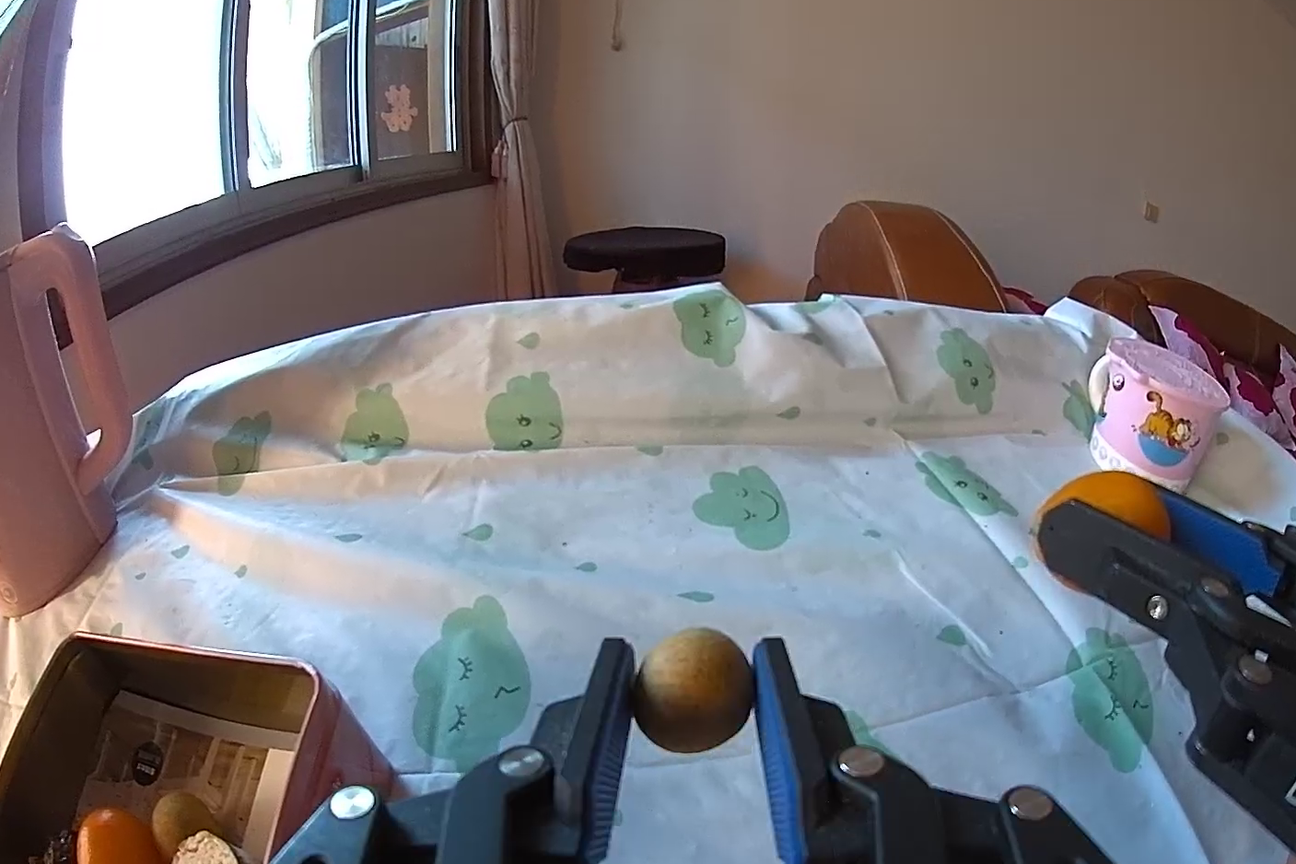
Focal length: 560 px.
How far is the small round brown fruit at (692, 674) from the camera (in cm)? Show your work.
Physical span ~ 2.5 cm
Edge pixels: (692, 628), (692, 752)
Span in the image = 752 - 628 = 124 px
Depth = focal length * physical span / span in the image = 560 * 2.5 / 124 = 11.3 cm
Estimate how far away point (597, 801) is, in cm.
7.5
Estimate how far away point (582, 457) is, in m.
0.290
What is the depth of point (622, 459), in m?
0.290
